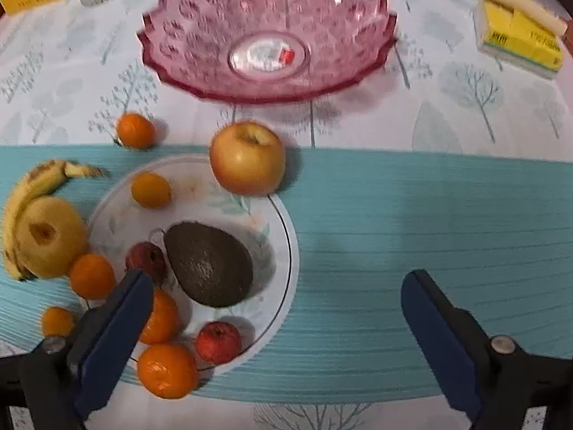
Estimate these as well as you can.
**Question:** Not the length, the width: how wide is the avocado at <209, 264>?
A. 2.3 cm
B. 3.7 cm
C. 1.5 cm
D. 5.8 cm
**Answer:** D.

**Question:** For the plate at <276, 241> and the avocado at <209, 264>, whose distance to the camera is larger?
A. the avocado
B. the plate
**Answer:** B.

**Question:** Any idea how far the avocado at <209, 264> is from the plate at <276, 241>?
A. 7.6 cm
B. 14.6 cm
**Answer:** A.

